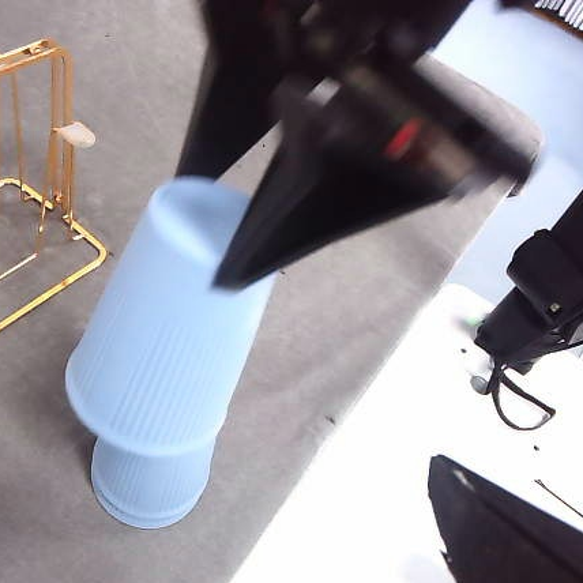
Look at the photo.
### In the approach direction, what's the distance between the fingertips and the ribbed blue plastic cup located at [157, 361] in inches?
~5.9 inches

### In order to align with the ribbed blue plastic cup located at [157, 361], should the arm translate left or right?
Left

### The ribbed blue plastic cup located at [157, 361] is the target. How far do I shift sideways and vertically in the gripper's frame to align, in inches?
0.8 inches to the left; 1.6 inches down

